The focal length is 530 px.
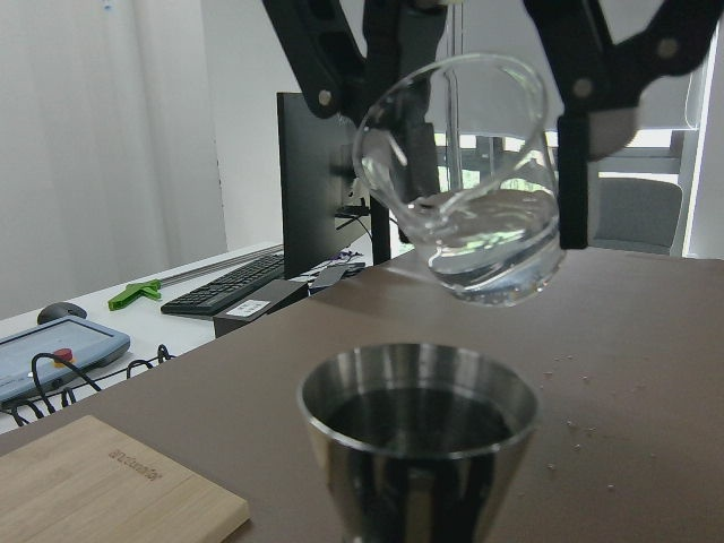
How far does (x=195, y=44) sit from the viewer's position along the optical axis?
2.195 metres

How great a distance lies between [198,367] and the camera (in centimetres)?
68.6

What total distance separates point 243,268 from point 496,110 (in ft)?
4.304

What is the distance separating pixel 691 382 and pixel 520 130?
1.959ft

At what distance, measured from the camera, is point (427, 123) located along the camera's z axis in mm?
150

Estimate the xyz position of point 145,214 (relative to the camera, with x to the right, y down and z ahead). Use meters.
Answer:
(-1.026, -0.284, 2.486)

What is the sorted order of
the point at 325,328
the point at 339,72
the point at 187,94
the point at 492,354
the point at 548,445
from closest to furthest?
the point at 339,72 → the point at 548,445 → the point at 492,354 → the point at 325,328 → the point at 187,94

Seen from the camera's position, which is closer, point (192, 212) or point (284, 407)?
point (284, 407)

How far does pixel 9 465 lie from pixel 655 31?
1.864 feet

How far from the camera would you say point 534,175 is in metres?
0.142

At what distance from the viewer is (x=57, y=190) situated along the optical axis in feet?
7.983

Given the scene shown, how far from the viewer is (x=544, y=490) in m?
0.442

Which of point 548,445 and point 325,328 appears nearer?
point 548,445

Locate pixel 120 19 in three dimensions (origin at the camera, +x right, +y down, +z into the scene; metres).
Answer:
(-1.034, -1.089, 2.239)

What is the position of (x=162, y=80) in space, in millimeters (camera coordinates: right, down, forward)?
(-888, -860, 2332)

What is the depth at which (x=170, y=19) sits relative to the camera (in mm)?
2220

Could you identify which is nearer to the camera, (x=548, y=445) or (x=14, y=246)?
(x=548, y=445)

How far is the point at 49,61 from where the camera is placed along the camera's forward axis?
2330 mm

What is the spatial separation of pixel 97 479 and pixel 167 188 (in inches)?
88.24

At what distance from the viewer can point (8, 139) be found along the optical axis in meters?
2.235

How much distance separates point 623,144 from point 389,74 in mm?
70

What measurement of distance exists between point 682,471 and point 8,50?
2.713 metres

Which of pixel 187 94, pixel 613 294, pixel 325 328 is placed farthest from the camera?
pixel 187 94
